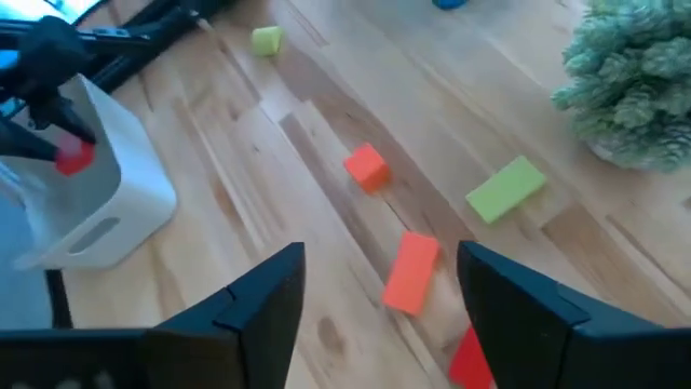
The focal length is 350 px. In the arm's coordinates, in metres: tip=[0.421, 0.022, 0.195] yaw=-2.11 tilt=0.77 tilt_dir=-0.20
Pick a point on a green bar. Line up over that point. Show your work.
Green bar: at (504, 190)
Spot straight below the gripper: (442, 298)
Gap right in the image: about 0.058 m
Gap up in the image: about 0.084 m
Image right, in the arm's axes = (cos(yaw), sin(yaw)) = (cos(-2.11), sin(-2.11)) = (-0.513, -0.858)
Image up, in the arm's axes = (-sin(yaw), cos(yaw)) = (0.858, -0.513)
Move = gap right * image right + gap up * image up = 0.058 * (-0.513, -0.858) + 0.084 * (0.858, -0.513) = (0.042, -0.093) m
New position = tip + move = (0.421, 0.022) + (0.042, -0.093) = (0.463, -0.071) m
Distance to move = sqrt(0.042^2 + (-0.093)^2) = 0.102 m
Lined up to begin with (within 0.02 m)? 0.102 >= 0.02, so no
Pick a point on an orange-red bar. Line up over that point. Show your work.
Orange-red bar: at (410, 272)
Spot straight below the gripper: (442, 298)
Gap right in the image: about -0.020 m
Gap up in the image: about 0.018 m
Image right, in the arm's axes = (cos(yaw), sin(yaw)) = (cos(-2.11), sin(-2.11)) = (-0.513, -0.858)
Image up, in the arm's axes = (-sin(yaw), cos(yaw)) = (0.858, -0.513)
Move = gap right * image right + gap up * image up = -0.020 * (-0.513, -0.858) + 0.018 * (0.858, -0.513) = (0.026, 0.008) m
New position = tip + move = (0.421, 0.022) + (0.026, 0.008) = (0.447, 0.030) m
Distance to move = sqrt(0.026^2 + 0.008^2) = 0.027 m
Lined up to begin with (within 0.02 m)? 0.027 >= 0.02, so no
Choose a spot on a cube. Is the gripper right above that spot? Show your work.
Cube: at (367, 168)
Spot straight below the gripper: (442, 298)
Gap right in the image: about -0.054 m
Gap up in the image: about 0.111 m
Image right, in the arm's axes = (cos(yaw), sin(yaw)) = (cos(-2.11), sin(-2.11)) = (-0.513, -0.858)
Image up, in the arm's axes = (-sin(yaw), cos(yaw)) = (0.858, -0.513)
Move = gap right * image right + gap up * image up = -0.054 * (-0.513, -0.858) + 0.111 * (0.858, -0.513) = (0.123, -0.011) m
New position = tip + move = (0.421, 0.022) + (0.123, -0.011) = (0.544, 0.011) m
Distance to move = sqrt(0.123^2 + (-0.011)^2) = 0.123 m
Lined up (within 0.02 m)? 0.123 >= 0.02, so no
